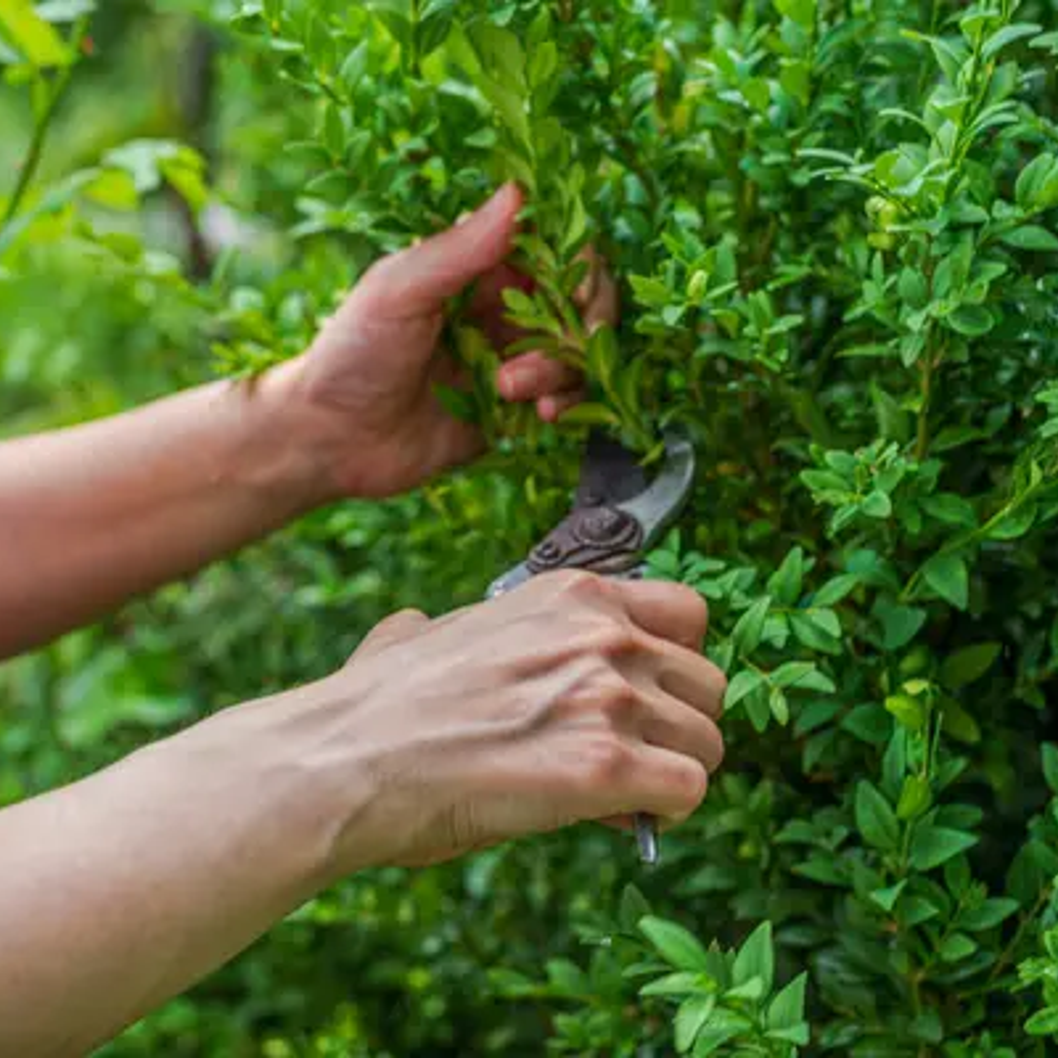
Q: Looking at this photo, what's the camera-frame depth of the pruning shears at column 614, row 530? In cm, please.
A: 100.1 centimeters, roughly.
